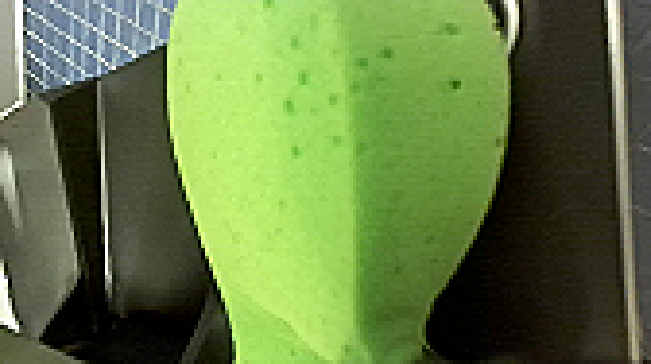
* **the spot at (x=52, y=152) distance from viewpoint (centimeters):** 33.7
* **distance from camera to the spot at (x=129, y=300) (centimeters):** 34.9
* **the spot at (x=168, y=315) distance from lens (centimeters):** 31.7
